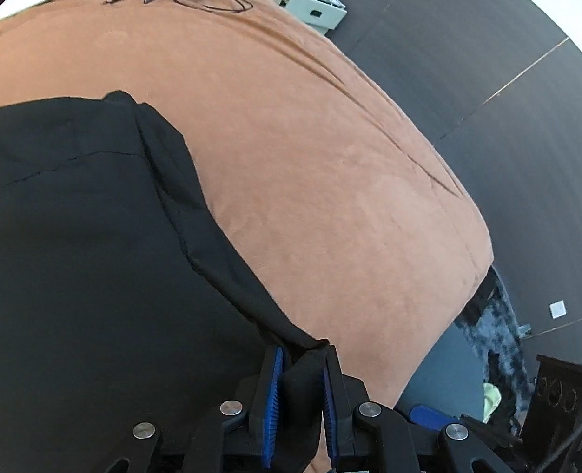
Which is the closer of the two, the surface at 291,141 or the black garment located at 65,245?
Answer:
I'd say the black garment located at 65,245.
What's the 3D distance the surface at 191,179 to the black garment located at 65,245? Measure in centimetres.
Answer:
Roughly 10.5cm in a straight line.
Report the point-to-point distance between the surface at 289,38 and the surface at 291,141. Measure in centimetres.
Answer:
Approximately 34.4cm.
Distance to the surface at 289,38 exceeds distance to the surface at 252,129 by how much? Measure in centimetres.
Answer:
18.5cm.
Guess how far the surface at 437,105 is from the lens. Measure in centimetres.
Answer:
I'd estimate 111.2cm.
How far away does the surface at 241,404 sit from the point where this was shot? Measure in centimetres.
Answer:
Maybe 7.5cm.
